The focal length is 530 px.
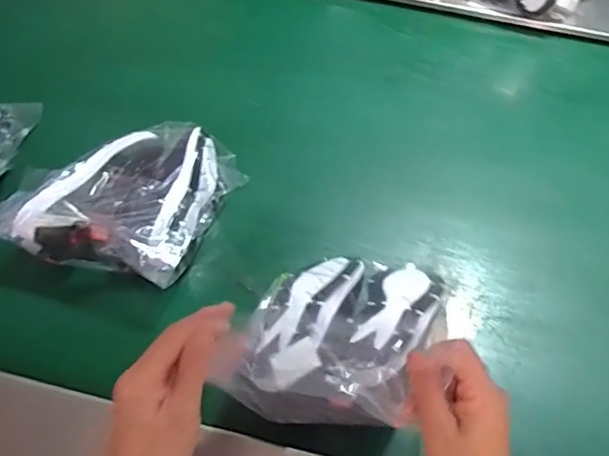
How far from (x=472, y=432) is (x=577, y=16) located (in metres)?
0.826

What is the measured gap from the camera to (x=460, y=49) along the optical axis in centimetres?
85.5

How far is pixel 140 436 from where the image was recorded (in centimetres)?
38.0

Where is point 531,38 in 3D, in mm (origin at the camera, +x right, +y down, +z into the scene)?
(391, -327, 834)

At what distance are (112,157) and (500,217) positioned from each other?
57.4cm

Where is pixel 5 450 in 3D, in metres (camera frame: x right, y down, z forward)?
(-0.494, 0.368, 1.025)

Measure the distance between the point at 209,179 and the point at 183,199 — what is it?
5.2cm

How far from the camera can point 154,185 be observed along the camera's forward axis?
62.3 centimetres

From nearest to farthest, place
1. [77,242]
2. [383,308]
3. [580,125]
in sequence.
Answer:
[383,308]
[77,242]
[580,125]

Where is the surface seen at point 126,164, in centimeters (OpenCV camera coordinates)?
(-20.4, -7.7, 65.0)

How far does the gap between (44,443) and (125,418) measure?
79.1cm

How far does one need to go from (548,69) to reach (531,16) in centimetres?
14.9

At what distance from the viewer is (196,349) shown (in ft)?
1.339

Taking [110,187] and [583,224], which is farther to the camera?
[583,224]

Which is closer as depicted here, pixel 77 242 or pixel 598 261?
pixel 77 242

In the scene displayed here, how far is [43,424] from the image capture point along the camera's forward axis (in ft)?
3.409

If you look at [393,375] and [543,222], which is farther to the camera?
[543,222]

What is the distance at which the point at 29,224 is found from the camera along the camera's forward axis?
0.608 m

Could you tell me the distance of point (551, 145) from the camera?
0.788m

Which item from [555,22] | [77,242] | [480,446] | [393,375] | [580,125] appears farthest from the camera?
[555,22]

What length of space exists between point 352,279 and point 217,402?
0.571ft

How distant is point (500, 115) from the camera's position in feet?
2.679

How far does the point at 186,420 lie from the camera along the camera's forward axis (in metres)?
0.392
